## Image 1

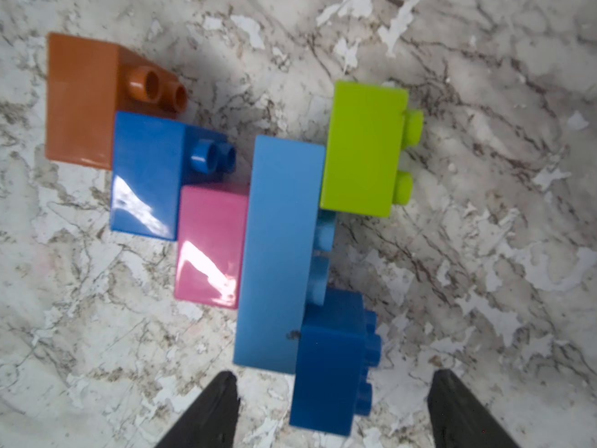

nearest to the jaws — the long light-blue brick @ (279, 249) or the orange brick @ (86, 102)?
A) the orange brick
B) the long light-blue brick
B)
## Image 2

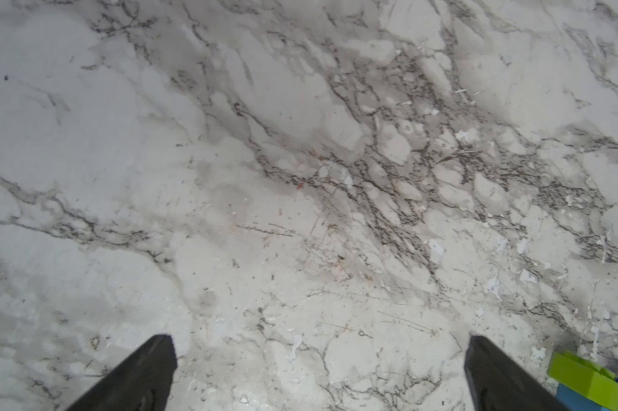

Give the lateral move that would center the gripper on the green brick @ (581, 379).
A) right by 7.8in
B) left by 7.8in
A)
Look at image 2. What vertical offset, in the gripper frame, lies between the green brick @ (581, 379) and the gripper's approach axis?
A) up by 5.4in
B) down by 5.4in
B)
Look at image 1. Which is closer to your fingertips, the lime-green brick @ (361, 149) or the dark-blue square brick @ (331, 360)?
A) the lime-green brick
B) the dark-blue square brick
B)
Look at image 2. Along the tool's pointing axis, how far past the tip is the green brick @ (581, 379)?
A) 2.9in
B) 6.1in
A)
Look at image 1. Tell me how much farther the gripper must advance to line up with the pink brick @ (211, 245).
0.5in
